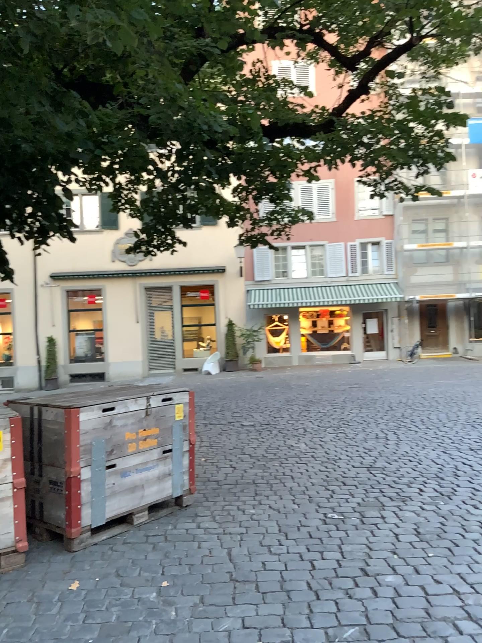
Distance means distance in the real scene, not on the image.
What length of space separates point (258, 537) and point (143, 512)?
0.97 meters

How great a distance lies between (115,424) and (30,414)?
0.58 m

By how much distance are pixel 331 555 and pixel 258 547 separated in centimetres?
47

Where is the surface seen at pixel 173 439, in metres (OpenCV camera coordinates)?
(-0.54, 1.00, 4.30)

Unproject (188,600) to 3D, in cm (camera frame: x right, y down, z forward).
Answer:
(-28, 152, 286)

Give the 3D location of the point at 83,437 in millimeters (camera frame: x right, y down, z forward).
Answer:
(-1067, 832, 3641)

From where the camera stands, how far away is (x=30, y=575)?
3174mm

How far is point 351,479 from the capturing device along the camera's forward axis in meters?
4.89

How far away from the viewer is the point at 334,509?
4141mm

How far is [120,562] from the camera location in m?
3.30

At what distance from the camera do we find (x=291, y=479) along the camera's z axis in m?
4.94

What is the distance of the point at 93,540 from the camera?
11.9 ft

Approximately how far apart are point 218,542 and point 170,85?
3.60m

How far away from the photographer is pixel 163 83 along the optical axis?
4488 mm

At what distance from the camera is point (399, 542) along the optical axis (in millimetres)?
3502

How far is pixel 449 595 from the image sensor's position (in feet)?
9.31
